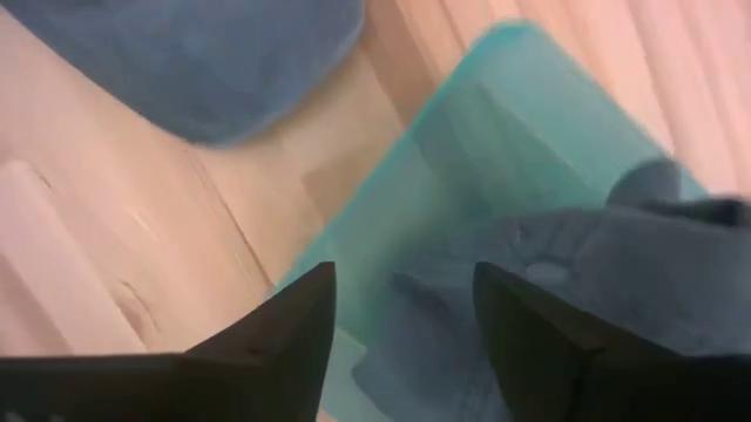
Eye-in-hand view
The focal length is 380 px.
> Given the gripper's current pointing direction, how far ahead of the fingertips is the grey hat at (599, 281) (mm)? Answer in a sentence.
The forward distance from the fingertips along the tool axis to the grey hat at (599, 281) is 17 mm.
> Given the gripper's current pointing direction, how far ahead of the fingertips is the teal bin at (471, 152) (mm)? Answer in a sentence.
The forward distance from the fingertips along the tool axis to the teal bin at (471, 152) is 125 mm.
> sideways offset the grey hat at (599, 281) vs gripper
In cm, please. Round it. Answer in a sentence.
In the left-right direction, the grey hat at (599, 281) is displaced from the claw by 7 cm right.
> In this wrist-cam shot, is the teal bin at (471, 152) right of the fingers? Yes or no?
Yes
